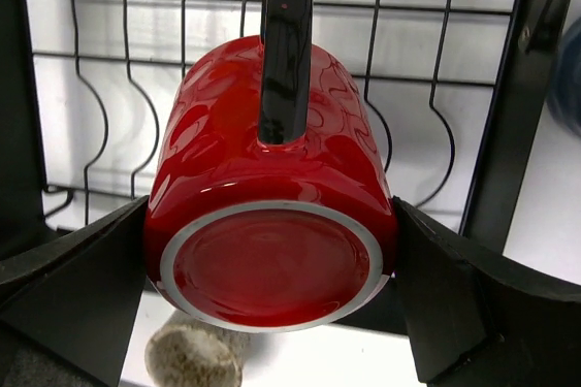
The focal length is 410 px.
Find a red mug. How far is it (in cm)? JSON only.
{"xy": [271, 222], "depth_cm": 10.8}
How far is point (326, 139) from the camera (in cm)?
11.7
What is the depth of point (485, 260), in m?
0.088
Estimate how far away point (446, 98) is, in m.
0.239
